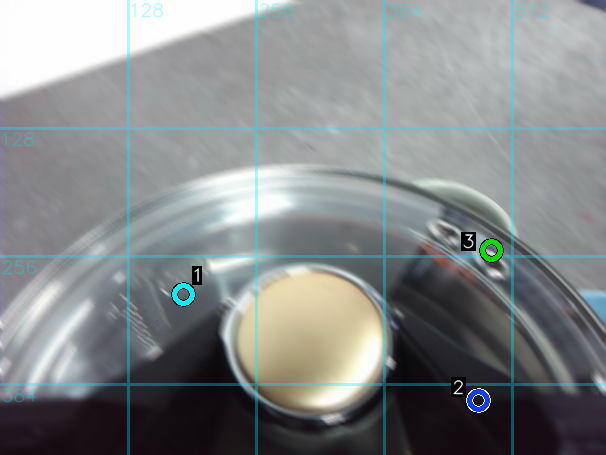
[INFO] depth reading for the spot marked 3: 6 inches.
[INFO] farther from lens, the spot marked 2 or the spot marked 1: The spot marked 1.
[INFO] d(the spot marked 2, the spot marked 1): 5 inches.
